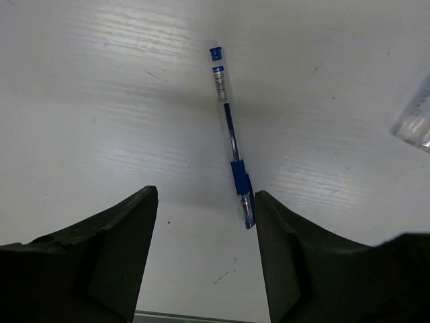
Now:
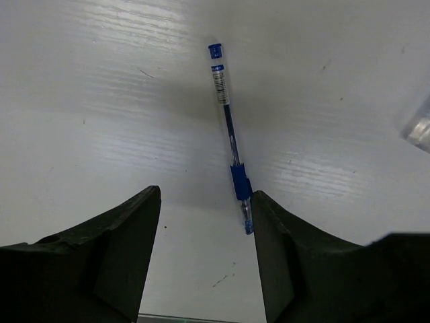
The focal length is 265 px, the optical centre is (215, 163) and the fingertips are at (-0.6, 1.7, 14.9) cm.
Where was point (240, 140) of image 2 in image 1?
[239, 138]
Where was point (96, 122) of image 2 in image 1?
[105, 120]
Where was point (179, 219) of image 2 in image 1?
[182, 214]
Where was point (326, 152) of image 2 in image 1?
[320, 149]
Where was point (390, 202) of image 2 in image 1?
[385, 198]
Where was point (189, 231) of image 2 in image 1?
[191, 226]
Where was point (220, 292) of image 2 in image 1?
[221, 288]
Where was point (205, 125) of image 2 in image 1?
[206, 123]
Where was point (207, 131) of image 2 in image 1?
[209, 129]
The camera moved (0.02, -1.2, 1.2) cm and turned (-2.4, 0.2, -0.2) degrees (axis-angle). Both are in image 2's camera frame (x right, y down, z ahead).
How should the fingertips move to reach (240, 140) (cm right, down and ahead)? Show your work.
Match in image 1: (239, 138)
Lens distortion: small, but the point shifts too little to triangulate reliably
Depth ≈ 19.6 cm
Right of the camera = (x - centre x) · depth / focal length = (240 - 215) · 19.6 / 265 = 1.8 cm
Down from the camera = (y - centre y) · depth / focal length = (140 - 163) · 19.6 / 265 = -1.7 cm
Offset = (right, down, depth) - fingertips = (1.8, -1.7, 19.6) - (-0.6, 1.7, 14.9) = (2.4, -3.4, 4.7) cm
Between the fingers? no
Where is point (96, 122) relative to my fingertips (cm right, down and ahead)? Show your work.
Match in image 1: (105, 120)
Lens distortion: small
With the camera's turn undone = (105, 120) rotated by (2.4, -0.2, 0.2) degrees = (103, 108)
Shift in y = 108 - 122 = -14 px
Pixels from centre = 108 - 163 = -55 px
Depth = (focal length · move down - pixels from centre · move ahead) / shift = (265 · (-1.2) - (-55) · 1.2) / (-14) = (-318 - (-66)) / (-14) = -252 / (-14) = 18.0 cm
Right of the camera = (x - centre x) · depth / focal length = (96 - 215) · 18.0 / 265 = -8.1 cm
Down from the camera = (y - centre y) · depth / focal length = (122 - 163) · 18.0 / 265 = -2.8 cm
Offset = (right, down, depth) - fingertips = (-8.1, -2.8, 18.0) - (-0.6, 1.7, 14.9) = (-7.5, -4.5, 3.1) cm
Between the fingers? no
